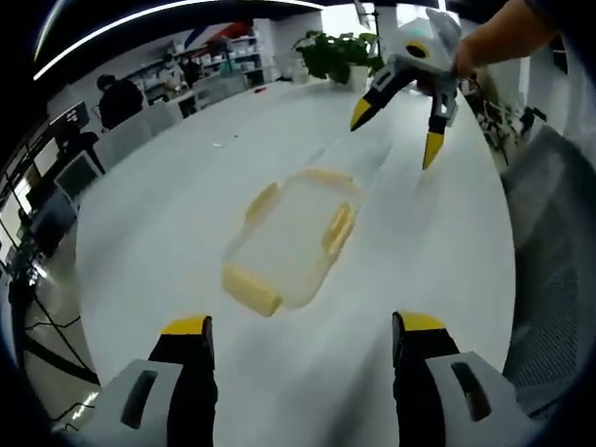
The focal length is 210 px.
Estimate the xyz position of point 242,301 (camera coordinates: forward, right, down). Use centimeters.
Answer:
(18.0, -5.3, 7.3)

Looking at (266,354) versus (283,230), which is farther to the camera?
(283,230)

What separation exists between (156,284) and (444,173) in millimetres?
450

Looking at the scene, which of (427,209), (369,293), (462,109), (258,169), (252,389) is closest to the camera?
(252,389)

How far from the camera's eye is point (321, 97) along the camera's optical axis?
2.084 feet

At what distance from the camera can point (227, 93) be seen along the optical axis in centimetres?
206.5

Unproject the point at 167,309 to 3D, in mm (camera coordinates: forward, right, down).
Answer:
(179, -143, 93)

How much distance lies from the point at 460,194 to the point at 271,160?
31.8 cm

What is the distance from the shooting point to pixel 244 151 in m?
0.391

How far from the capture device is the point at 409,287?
0.549 ft

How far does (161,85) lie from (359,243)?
16.133 feet

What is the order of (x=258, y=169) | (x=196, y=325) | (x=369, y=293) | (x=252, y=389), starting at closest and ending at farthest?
(x=196, y=325), (x=252, y=389), (x=369, y=293), (x=258, y=169)

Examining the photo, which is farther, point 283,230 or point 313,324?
point 283,230

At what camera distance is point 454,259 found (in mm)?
175

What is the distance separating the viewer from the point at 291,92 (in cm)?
76.6

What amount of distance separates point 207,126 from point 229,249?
55.5cm

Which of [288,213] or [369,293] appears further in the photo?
[288,213]

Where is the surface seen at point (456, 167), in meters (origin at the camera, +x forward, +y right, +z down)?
(0.283, 0.285, -0.100)

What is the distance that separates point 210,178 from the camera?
1.112ft

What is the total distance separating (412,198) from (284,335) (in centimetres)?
22.6

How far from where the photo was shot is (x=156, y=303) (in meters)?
0.184

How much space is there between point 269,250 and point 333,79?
785 millimetres

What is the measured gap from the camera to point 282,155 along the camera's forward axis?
1.170 feet
